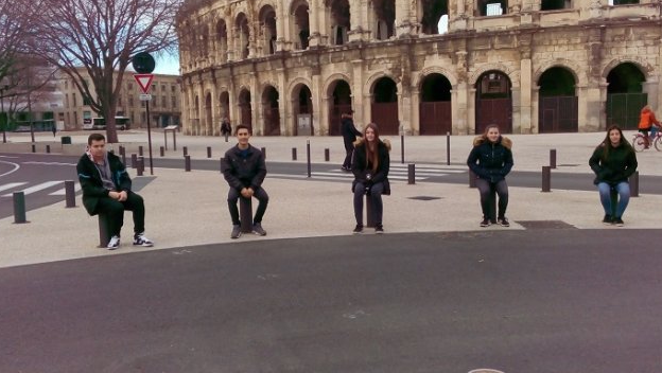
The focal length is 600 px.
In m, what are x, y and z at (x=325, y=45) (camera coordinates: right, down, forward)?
(-0.40, -10.17, 43.07)

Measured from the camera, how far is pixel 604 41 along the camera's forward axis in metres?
34.2

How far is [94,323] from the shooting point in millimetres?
5153

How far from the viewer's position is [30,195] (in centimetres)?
1510

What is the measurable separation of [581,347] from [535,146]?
22.4 m

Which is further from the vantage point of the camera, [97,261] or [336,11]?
[336,11]

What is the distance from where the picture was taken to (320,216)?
1038 centimetres

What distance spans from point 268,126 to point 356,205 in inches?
1633

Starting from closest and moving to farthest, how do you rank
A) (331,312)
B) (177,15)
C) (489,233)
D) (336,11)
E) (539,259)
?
(331,312), (539,259), (489,233), (177,15), (336,11)

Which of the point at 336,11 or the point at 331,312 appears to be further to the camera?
the point at 336,11

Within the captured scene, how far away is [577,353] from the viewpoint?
163 inches

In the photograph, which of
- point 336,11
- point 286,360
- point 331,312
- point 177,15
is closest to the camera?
point 286,360

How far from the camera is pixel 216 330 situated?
4.89m

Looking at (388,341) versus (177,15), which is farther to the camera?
(177,15)

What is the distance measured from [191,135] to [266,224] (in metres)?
51.7

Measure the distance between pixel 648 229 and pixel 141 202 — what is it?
7.16 meters

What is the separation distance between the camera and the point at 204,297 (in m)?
5.82

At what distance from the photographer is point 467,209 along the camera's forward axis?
35.2 feet

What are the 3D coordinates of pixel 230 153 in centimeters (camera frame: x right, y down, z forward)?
(-149, -50, 906)

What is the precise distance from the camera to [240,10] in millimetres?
49110

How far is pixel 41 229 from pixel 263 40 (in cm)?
4029

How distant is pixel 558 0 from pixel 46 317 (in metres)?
43.6

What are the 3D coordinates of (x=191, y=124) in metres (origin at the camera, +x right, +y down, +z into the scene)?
(-13.71, -6.13, 59.94)
